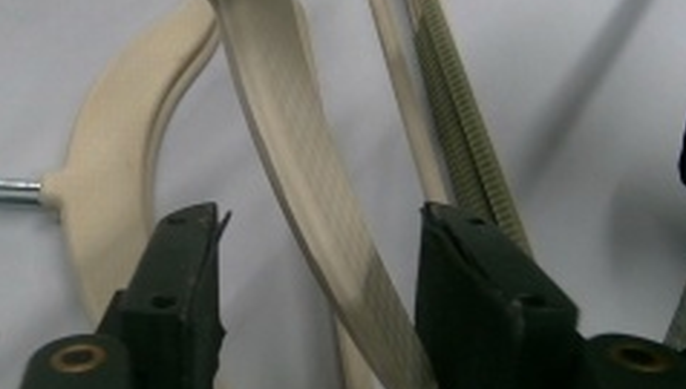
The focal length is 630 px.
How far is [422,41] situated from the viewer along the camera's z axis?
0.23m

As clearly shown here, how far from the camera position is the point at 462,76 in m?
0.23

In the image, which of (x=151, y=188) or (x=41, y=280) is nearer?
(x=41, y=280)

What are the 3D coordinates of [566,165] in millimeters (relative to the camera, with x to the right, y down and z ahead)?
(76, -10, 230)

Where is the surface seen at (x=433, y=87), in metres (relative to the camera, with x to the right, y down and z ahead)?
(0.029, -0.036, 0.218)

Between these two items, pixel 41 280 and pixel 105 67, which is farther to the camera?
pixel 105 67

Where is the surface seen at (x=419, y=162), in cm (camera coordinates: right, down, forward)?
(2.3, -1.0, 20.1)

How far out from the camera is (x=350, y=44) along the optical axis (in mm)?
214

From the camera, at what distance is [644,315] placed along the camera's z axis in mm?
210

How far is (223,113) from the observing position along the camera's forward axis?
177mm

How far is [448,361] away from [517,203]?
0.13 metres

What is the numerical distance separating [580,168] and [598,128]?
25mm

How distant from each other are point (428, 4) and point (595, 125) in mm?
77

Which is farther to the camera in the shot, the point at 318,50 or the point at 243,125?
the point at 318,50

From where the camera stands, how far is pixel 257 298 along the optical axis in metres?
0.15

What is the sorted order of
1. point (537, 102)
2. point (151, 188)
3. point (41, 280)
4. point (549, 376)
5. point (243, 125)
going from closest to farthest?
1. point (549, 376)
2. point (41, 280)
3. point (151, 188)
4. point (243, 125)
5. point (537, 102)

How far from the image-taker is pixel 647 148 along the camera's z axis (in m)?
0.26

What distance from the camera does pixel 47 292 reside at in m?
0.13

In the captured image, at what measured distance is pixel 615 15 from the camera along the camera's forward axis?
29.4 centimetres

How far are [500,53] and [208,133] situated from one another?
0.414ft

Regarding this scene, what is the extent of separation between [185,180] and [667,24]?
249 millimetres

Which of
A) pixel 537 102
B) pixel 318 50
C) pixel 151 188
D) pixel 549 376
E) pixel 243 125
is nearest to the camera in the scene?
pixel 549 376

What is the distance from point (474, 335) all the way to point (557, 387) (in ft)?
0.04
